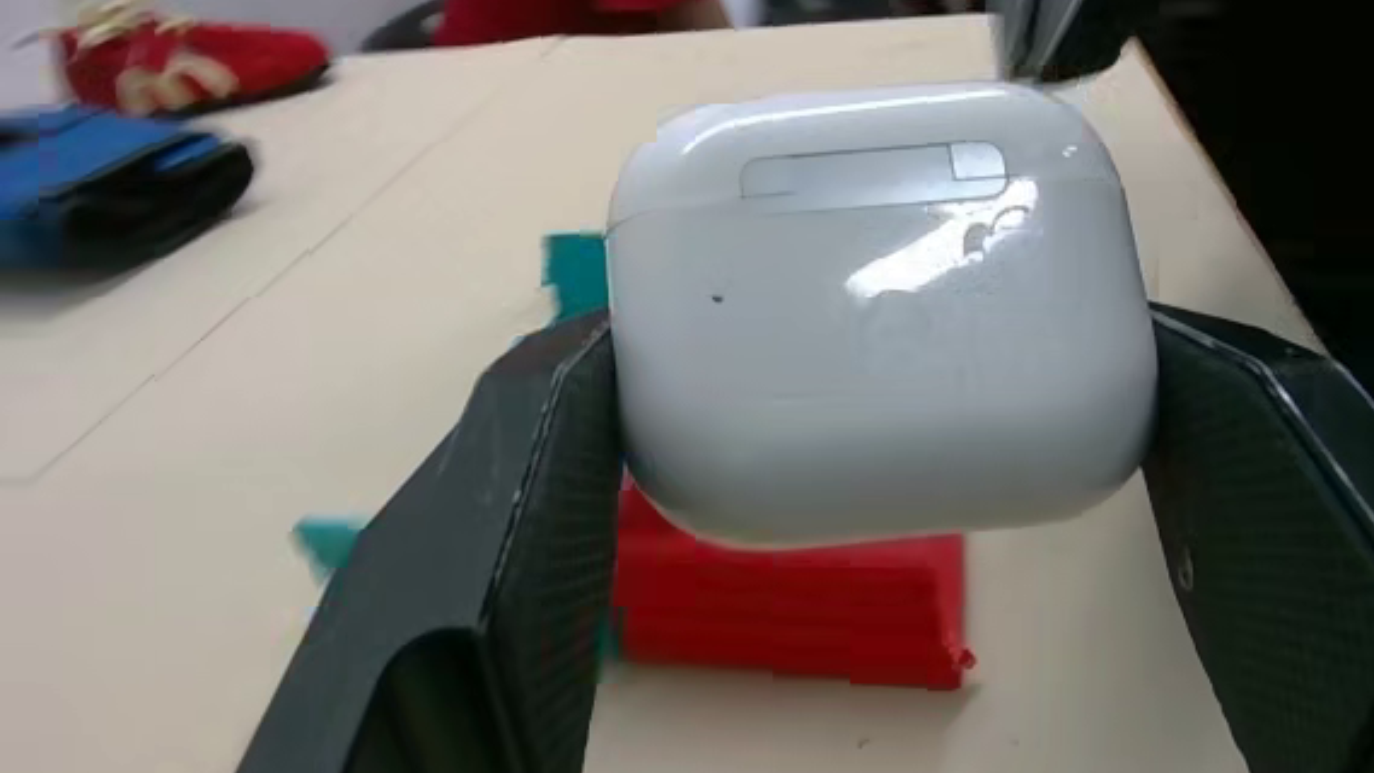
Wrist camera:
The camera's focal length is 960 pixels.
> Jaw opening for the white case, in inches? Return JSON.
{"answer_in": 2.0}
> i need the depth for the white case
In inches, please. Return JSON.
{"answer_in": 3.5}
